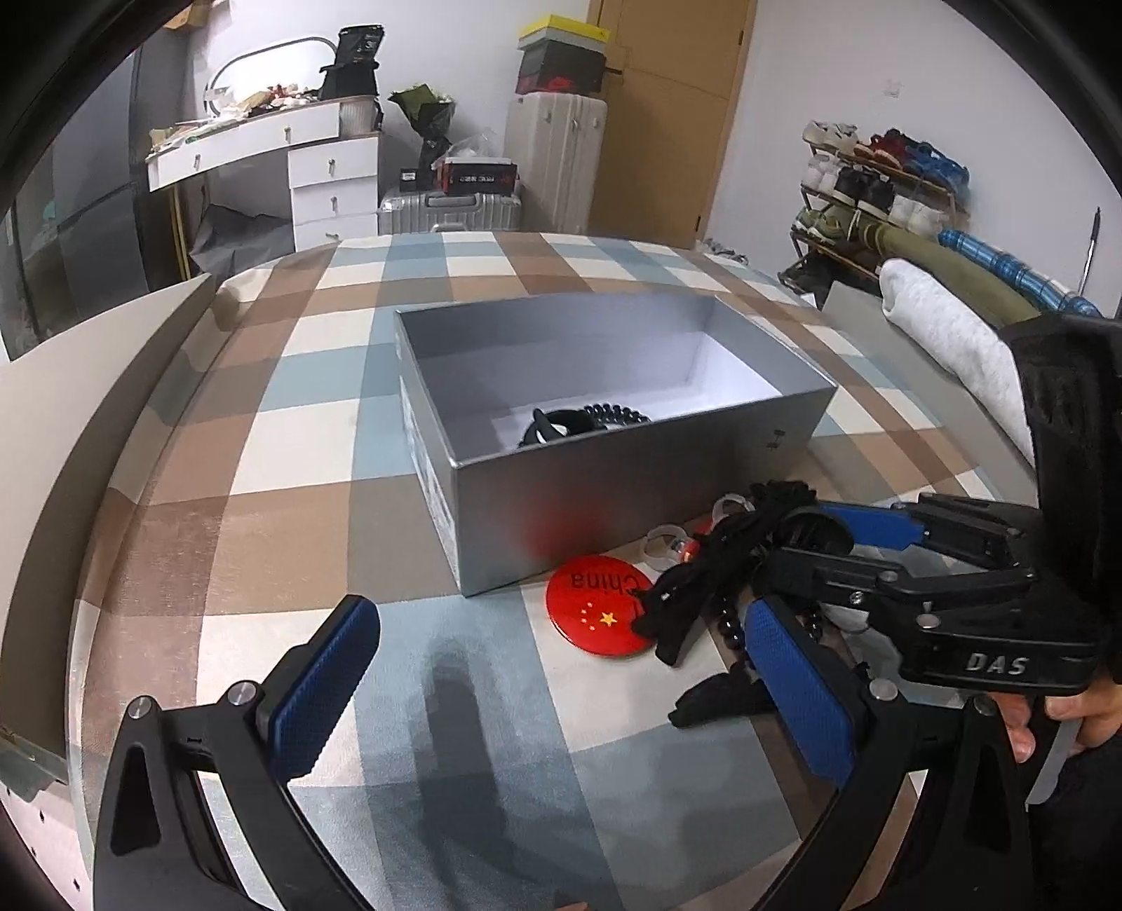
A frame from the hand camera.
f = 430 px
Q1. Does the red China badge surpass 8.3 cm in width? Return a boolean.
A1. false

Q2. What is the distance between the camera and the silver box?
A2. approx. 15.4 cm

Q3. The white dresser or the red China badge: which one is nearer the camera?
A3. the red China badge

